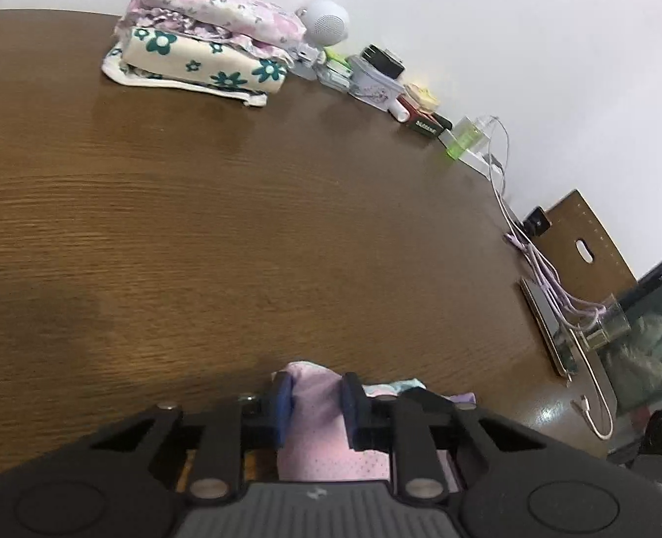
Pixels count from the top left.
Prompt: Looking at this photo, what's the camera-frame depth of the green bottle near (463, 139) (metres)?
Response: 0.731

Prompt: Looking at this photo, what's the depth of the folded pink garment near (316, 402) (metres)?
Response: 0.150

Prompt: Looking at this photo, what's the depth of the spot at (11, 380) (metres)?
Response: 0.101

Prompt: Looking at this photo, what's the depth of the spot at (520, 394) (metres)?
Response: 0.324

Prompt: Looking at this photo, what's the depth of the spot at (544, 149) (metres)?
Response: 1.080

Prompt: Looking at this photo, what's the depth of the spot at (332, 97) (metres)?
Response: 0.529

